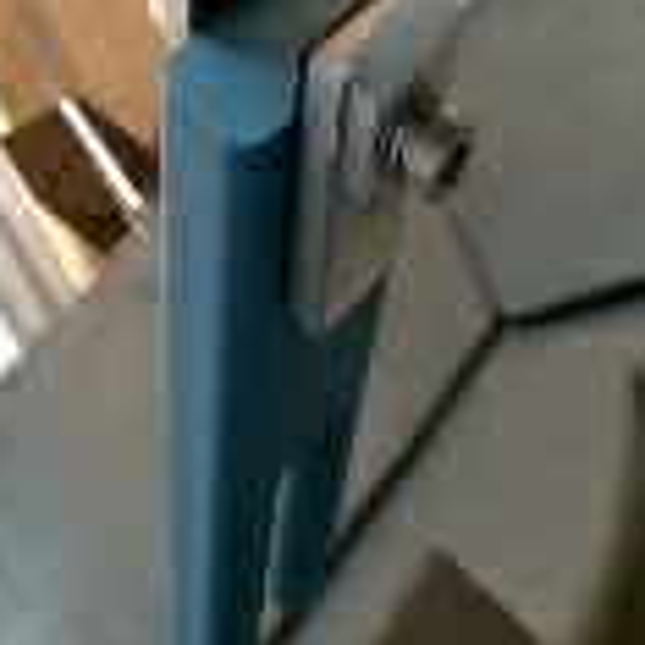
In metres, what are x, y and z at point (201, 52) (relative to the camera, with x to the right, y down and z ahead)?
(-0.017, -0.028, 0.119)

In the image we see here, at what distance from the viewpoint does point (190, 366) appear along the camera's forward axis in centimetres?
14.0

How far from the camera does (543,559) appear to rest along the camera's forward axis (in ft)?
1.055

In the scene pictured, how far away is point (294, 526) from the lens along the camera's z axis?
0.634ft

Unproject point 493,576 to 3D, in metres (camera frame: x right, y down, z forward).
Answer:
(0.064, 0.072, 0.332)

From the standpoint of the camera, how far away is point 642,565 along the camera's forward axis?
0.190 m

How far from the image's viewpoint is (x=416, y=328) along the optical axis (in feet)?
1.617

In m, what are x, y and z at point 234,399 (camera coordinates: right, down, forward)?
(-0.015, 0.010, 0.142)

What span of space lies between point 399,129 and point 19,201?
485 mm

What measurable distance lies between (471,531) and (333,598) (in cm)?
7.2

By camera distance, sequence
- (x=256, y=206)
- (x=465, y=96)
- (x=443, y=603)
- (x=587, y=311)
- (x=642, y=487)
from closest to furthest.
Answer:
(x=256, y=206) → (x=642, y=487) → (x=443, y=603) → (x=587, y=311) → (x=465, y=96)

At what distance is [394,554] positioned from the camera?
392 mm

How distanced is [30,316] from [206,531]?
0.426 m

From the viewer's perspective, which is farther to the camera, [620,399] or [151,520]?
[151,520]

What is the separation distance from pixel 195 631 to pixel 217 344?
0.068 m

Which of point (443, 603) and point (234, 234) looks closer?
point (234, 234)

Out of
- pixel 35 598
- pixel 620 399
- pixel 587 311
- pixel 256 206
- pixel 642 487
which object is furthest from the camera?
pixel 587 311

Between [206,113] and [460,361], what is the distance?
37.8 centimetres

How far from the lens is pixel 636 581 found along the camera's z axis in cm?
18.9

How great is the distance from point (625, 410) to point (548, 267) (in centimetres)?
11.6

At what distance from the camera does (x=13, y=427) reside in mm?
454

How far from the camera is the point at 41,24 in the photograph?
309.0 centimetres

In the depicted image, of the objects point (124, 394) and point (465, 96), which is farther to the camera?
point (465, 96)
